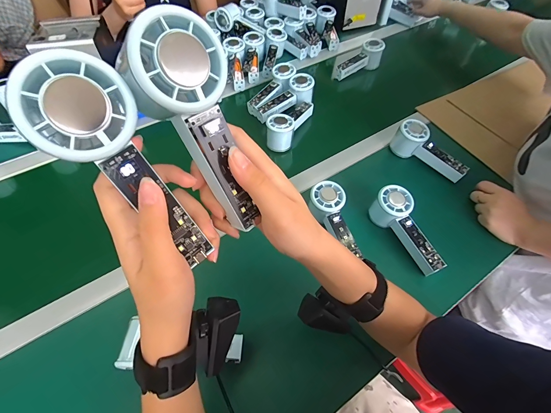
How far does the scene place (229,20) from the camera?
0.77 m

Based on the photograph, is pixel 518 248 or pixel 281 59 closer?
pixel 518 248

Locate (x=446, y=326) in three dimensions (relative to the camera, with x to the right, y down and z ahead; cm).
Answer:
(19.3, 13.5, 32.4)

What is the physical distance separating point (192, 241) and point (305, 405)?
32.7 centimetres

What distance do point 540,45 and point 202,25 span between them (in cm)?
81.1

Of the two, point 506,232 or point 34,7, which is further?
point 34,7

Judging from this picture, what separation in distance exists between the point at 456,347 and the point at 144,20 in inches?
15.89

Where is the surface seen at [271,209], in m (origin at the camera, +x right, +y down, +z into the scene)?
(-0.003, 0.002, 0.207)

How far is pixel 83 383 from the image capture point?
517 millimetres

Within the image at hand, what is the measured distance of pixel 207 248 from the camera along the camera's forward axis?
22.2cm

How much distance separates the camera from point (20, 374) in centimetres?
45.0

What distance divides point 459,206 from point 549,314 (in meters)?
0.22

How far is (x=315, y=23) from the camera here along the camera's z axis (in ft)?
2.72

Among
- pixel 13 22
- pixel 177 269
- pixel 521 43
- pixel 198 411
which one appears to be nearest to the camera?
pixel 177 269

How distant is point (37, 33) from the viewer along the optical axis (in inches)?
23.29

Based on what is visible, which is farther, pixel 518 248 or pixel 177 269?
pixel 518 248

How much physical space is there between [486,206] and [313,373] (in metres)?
0.40

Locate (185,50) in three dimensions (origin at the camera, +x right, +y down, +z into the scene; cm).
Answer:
(-5.4, -9.5, 17.4)

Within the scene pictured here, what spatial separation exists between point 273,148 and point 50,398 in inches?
22.89

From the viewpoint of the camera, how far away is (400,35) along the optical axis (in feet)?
2.97

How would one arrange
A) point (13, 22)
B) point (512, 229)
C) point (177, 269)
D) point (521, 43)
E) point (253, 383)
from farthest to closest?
point (13, 22) → point (521, 43) → point (512, 229) → point (253, 383) → point (177, 269)

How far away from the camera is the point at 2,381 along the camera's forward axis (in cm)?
42.7

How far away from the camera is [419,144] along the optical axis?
56.9 cm
